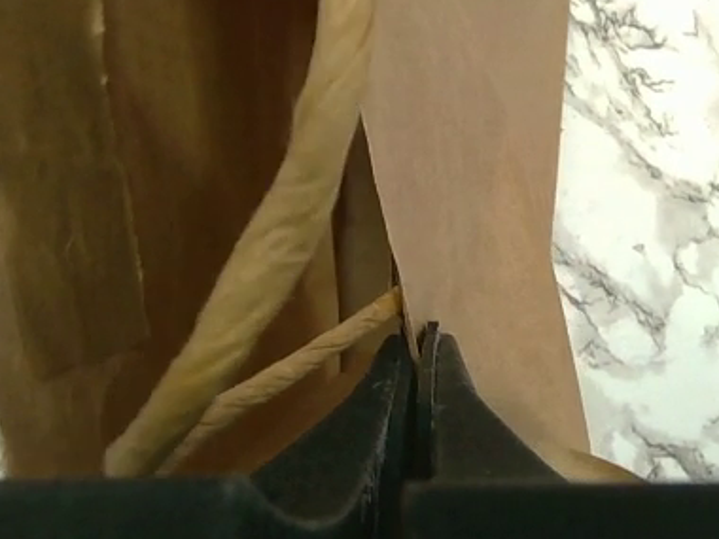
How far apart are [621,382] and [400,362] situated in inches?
14.31

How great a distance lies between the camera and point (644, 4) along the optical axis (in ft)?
1.46

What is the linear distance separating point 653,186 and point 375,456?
0.41 metres

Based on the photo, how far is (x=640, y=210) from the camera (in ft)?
1.47

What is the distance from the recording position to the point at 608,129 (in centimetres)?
44.3

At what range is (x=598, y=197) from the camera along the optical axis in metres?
0.44

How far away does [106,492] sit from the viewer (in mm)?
36

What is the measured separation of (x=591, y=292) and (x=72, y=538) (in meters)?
0.44

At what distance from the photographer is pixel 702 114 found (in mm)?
453

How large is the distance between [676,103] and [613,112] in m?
0.04

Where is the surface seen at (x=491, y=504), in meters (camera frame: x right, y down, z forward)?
(0.006, 0.011, 0.034)

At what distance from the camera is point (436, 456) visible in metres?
0.09

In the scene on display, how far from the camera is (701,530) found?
0.103 feet

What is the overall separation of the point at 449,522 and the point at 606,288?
1.440ft

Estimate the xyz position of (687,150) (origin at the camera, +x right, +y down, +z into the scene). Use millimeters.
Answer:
(209, -76, 452)

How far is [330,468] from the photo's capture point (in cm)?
8.4

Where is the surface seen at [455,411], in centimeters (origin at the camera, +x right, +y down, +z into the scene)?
(1.3, 1.9, 10.1)
